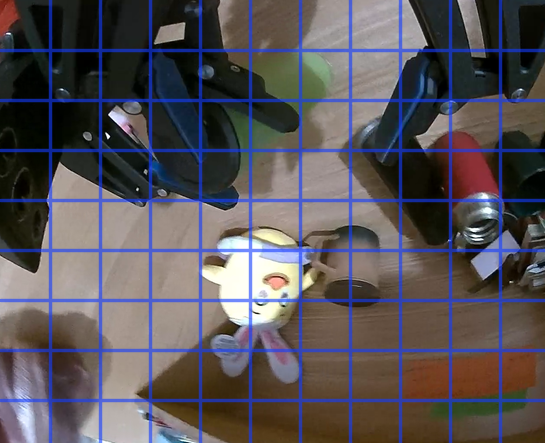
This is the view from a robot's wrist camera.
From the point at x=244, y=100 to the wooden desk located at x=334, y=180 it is 27.8 centimeters.
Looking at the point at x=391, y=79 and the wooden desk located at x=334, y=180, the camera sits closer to the point at x=391, y=79.
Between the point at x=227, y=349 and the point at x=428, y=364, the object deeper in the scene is the point at x=227, y=349.
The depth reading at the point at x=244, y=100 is 10.8 centimeters.
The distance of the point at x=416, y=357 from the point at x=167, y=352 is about 38.9 centimeters.
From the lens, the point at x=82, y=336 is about 27.2 centimeters away.
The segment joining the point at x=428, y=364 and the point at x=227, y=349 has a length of 34.1 centimeters.
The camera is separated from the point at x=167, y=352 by 37.0 centimeters.
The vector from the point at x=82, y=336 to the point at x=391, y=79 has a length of 49.2 centimeters.
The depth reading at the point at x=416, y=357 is 31.1 centimeters.
